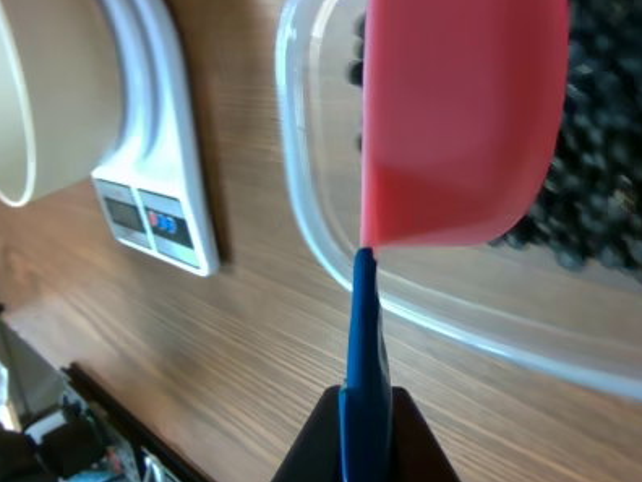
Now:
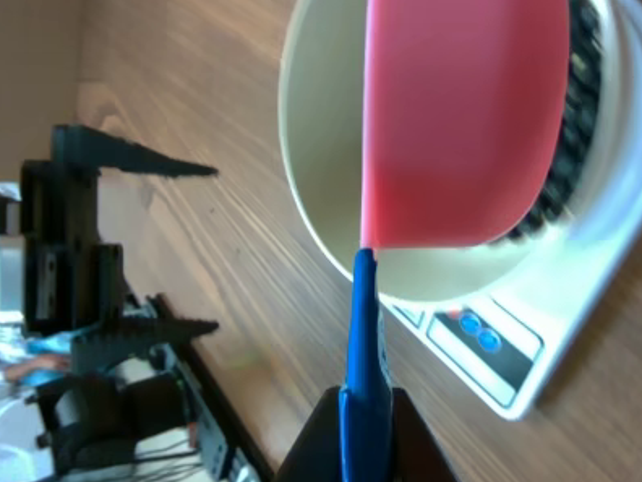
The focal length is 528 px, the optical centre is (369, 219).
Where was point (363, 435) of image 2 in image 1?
on the gripper
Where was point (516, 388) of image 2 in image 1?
[192, 248]
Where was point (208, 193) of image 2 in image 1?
[59, 255]
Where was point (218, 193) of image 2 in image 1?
[63, 250]
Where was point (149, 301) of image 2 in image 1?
[64, 371]
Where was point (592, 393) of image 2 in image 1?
[235, 224]
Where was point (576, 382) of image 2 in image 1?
[228, 223]
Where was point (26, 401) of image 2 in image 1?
out of view
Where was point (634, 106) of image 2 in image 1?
[101, 13]
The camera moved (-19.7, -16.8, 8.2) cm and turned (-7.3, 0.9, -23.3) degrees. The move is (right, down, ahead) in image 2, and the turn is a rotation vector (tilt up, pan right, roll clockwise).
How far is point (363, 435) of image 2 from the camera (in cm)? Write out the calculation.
Match in image 1: it moves with the camera, so can't triangulate
Depth by eye ≈ 6.9 cm
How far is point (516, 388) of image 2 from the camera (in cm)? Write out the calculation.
Match in image 1: (192, 248)
Lens distortion: small
Without the rotation = (192, 248) rotated by (7.3, -0.9, 23.3) degrees = (198, 107)
Shift in x = 198 − 516 = -318 px
Pixels from centre = 198 − 369 = -171 px
Depth = (focal length × move right − pixels from centre × move ahead) / shift = (528 × (-19.7) − (-171) × 8.2) / (-318) = (-10401.6 − (-1402.2)) / (-318) = -8999.4 / (-318) = 28.3 cm
